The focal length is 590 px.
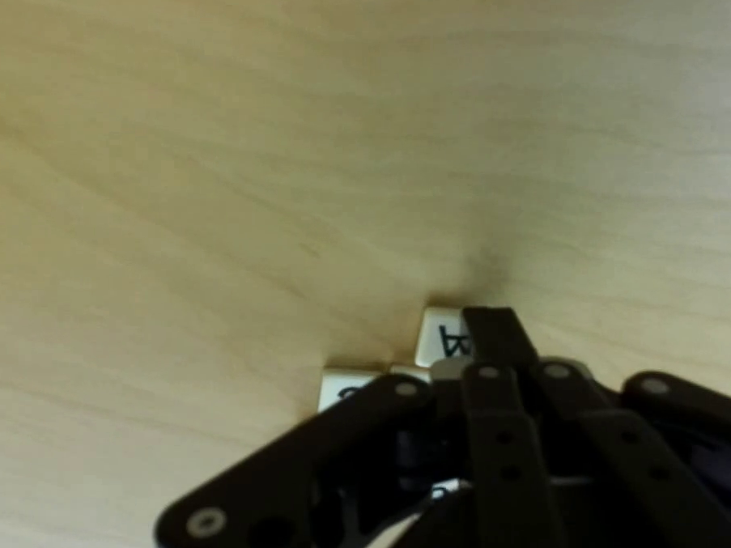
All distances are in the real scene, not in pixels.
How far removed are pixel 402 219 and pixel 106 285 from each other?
8.0cm

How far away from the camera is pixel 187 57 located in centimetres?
13.6

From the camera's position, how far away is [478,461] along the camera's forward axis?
0.298 ft

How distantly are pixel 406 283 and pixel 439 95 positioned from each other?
0.169 ft

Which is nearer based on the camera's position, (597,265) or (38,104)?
(38,104)

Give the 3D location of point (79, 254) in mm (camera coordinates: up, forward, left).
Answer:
(5, 155, 73)

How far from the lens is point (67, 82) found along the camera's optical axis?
5.39 inches

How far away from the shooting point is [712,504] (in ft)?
0.255

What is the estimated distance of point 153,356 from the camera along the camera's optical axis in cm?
17.0

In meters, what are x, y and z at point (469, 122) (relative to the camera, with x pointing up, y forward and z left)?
(0.038, 0.147, -0.026)

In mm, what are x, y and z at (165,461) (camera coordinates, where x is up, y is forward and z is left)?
(-59, 188, 62)

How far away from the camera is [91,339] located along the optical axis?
167 mm

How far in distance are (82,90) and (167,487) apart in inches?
4.86

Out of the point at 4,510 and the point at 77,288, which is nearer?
the point at 77,288

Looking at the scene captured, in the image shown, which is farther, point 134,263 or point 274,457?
point 134,263

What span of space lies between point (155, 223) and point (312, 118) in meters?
0.048

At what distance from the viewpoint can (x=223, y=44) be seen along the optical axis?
13.5 centimetres

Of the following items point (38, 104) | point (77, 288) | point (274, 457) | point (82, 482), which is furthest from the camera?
point (82, 482)

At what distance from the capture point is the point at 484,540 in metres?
0.073

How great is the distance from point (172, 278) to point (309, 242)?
3.8 centimetres

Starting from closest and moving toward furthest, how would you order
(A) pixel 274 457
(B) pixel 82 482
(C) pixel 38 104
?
(A) pixel 274 457 < (C) pixel 38 104 < (B) pixel 82 482

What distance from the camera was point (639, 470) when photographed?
88 millimetres

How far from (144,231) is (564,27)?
0.376ft
